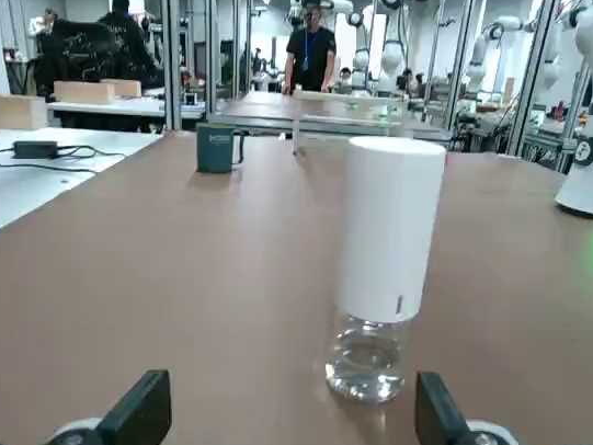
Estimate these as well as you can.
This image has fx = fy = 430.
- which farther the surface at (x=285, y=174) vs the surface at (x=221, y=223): The surface at (x=285, y=174).
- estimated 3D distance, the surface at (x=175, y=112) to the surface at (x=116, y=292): 106.3 cm.
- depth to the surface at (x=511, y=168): 124.2 cm.
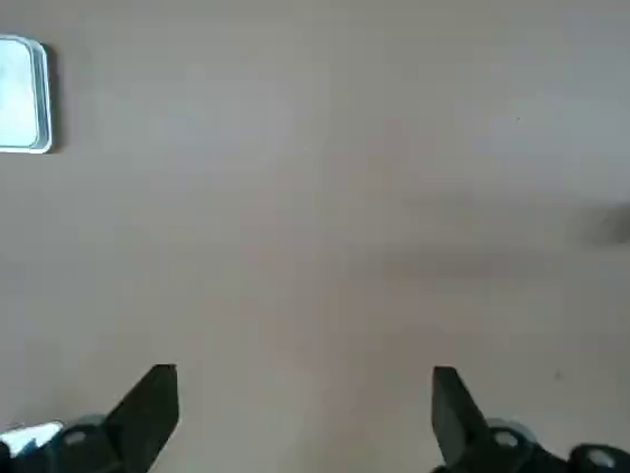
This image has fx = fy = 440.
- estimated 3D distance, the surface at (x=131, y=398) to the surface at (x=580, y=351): 71.7 cm.
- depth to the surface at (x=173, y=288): 65.9 cm.
